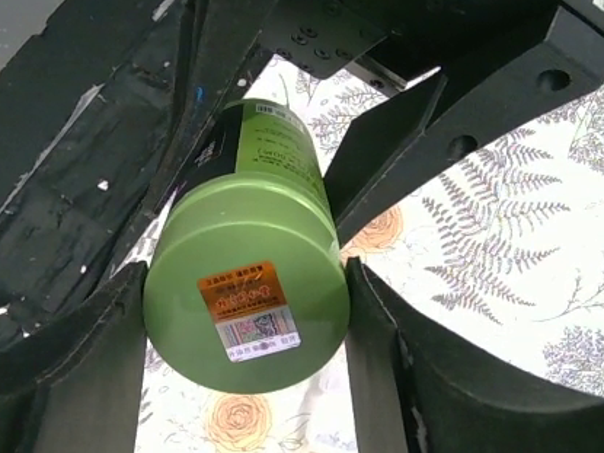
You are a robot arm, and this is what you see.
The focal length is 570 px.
Operator: Which one is closer to the lens, the point at (227, 415) or the point at (600, 354), in this image?
A) the point at (227, 415) B) the point at (600, 354)
Robot: A) the point at (227, 415)
Operator: Which one is closer to the lens, the point at (306, 427) or the point at (501, 54), in this image?
A) the point at (306, 427) B) the point at (501, 54)
Robot: B) the point at (501, 54)
Operator: Which one is closer to the lens, the point at (274, 375) or the point at (302, 76), in this image?
A) the point at (302, 76) B) the point at (274, 375)
Robot: B) the point at (274, 375)
Operator: Depth to the point at (427, 373), please.
A) 8.3 centimeters B) 15.8 centimeters C) 4.3 centimeters D) 2.3 centimeters
Robot: A) 8.3 centimeters
Operator: Determine the distance from the point at (427, 373) to the point at (501, 54).
A) 87.2 centimeters B) 10.3 centimeters C) 21.0 centimeters D) 42.8 centimeters
Robot: B) 10.3 centimeters
